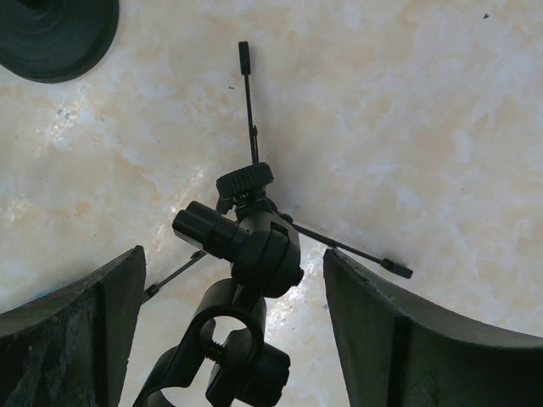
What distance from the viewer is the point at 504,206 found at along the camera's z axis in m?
0.295

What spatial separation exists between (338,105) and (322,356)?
19.8 centimetres

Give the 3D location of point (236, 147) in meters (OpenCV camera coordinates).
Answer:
(-0.028, -0.043, 0.283)

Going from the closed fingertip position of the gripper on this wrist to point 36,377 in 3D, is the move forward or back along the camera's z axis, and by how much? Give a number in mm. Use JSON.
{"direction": "back", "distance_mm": 82}

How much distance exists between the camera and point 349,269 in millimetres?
118

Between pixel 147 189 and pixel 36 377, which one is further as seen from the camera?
pixel 147 189

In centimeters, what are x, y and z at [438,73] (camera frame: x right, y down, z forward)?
(12.5, -9.8, 28.6)

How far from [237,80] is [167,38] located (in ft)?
0.206

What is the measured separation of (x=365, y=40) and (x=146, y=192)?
8.03 inches

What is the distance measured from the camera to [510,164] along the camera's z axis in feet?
0.962

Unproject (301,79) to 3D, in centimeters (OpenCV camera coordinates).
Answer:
(2.2, -9.4, 28.2)

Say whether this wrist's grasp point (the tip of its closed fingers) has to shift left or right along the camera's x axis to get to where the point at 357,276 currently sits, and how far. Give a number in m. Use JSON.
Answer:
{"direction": "right", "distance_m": 0.041}

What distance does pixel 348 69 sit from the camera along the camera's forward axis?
0.283 meters

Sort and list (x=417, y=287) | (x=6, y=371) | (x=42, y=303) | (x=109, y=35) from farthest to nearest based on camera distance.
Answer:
1. (x=417, y=287)
2. (x=109, y=35)
3. (x=42, y=303)
4. (x=6, y=371)

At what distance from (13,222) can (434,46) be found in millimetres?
356

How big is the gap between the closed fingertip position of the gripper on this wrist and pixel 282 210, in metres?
0.143

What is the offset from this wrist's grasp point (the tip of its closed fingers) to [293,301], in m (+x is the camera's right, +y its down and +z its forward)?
(0.033, 0.056, 0.145)

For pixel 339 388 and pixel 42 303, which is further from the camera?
pixel 339 388

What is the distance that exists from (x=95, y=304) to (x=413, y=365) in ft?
0.254

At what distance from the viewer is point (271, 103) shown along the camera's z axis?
282 millimetres

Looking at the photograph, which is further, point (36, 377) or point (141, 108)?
point (141, 108)

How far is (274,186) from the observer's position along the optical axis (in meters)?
0.286

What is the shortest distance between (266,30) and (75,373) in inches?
10.37

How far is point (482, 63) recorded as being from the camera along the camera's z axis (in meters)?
0.287

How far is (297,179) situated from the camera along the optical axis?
28.7 centimetres

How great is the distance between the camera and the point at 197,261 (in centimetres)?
28.7

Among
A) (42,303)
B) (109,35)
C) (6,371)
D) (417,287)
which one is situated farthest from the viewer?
(417,287)
